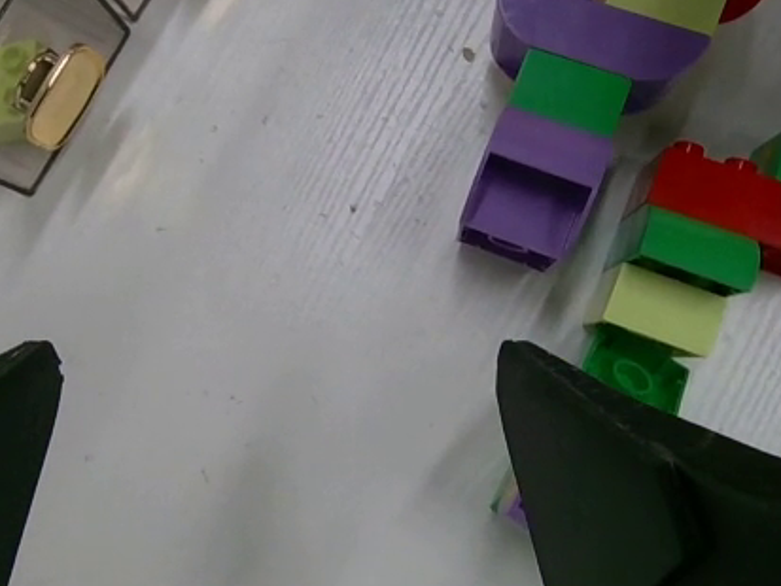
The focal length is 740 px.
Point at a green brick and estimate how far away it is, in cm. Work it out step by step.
Pixel: (556, 87)
Endpoints: (519, 76), (624, 109)
Apparent span = √((624 - 519)² + (109 - 76)²) = 110 px
True span ≈ 3.1 cm
Depth = focal length × true span / apparent span = 740 × 3.1 / 110 = 20.9 cm
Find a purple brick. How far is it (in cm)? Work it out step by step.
Pixel: (570, 25)
Endpoints: (493, 17), (676, 78)
Apparent span = √((676 - 493)² + (78 - 17)²) = 193 px
True span ≈ 5.6 cm
Depth = focal length × true span / apparent span = 740 × 5.6 / 193 = 21.5 cm
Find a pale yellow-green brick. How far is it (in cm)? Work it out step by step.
Pixel: (638, 299)
Endpoints: (648, 338), (667, 278)
Apparent span = √((667 - 648)² + (338 - 278)²) = 63 px
True span ≈ 1.9 cm
Depth = focal length × true span / apparent span = 740 × 1.9 / 63 = 22.3 cm
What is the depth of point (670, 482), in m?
0.080
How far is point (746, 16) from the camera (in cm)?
25.5
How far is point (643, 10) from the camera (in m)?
0.216
